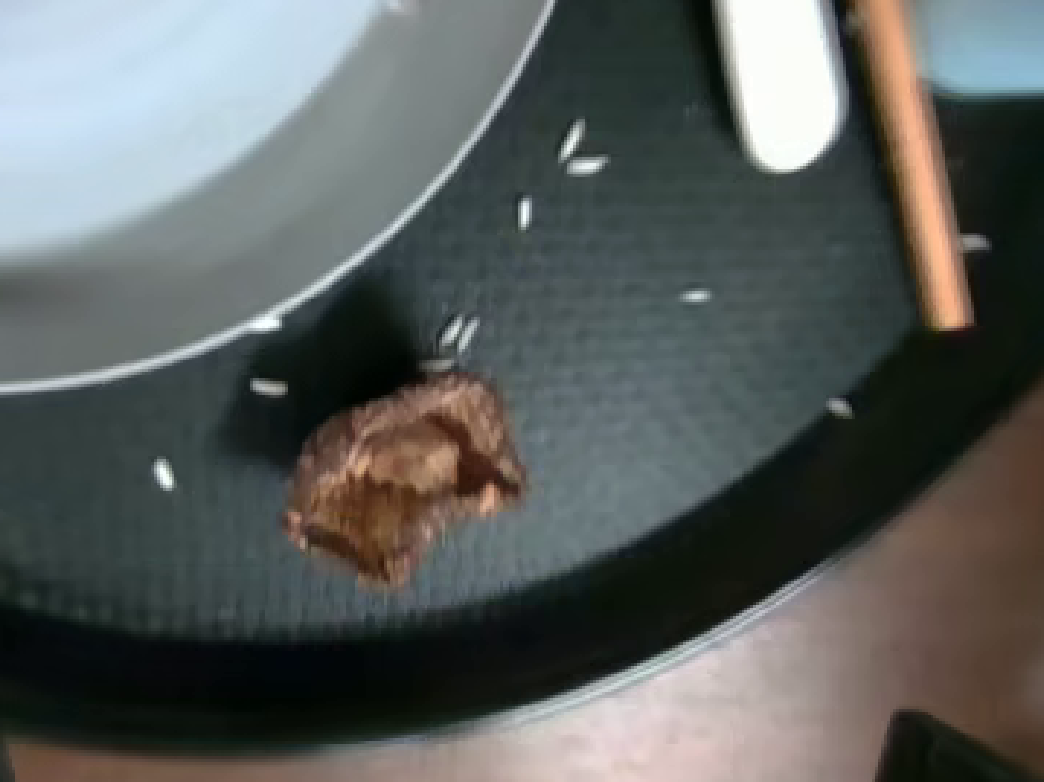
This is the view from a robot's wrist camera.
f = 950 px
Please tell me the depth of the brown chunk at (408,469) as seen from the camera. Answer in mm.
Maybe 170 millimetres.

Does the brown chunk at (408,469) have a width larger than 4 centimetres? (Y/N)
N

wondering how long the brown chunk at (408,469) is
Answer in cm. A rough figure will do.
About 5 centimetres, I think.

